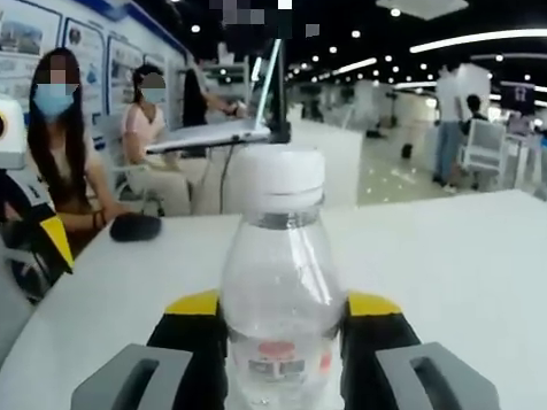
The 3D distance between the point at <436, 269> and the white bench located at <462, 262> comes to 5 cm.
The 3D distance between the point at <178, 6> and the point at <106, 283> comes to 406 cm.
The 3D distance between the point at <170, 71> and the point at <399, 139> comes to 460 cm.
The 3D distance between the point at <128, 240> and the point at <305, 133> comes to 165 cm.
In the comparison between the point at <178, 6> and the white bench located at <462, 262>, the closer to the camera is the white bench located at <462, 262>.
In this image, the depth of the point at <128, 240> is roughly 35 cm.
